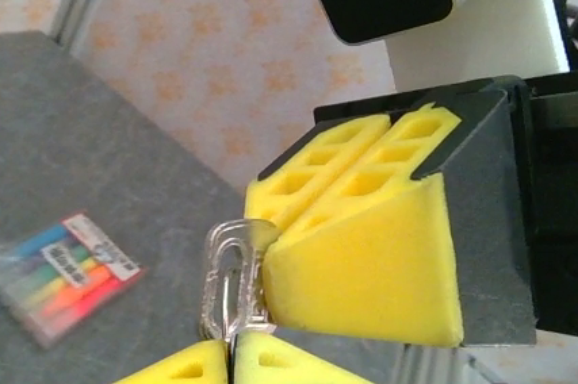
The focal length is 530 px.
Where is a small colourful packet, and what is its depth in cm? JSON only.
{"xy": [54, 276], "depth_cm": 46.9}
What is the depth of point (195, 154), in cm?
85.7
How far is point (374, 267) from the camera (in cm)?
10.1
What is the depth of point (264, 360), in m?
0.082
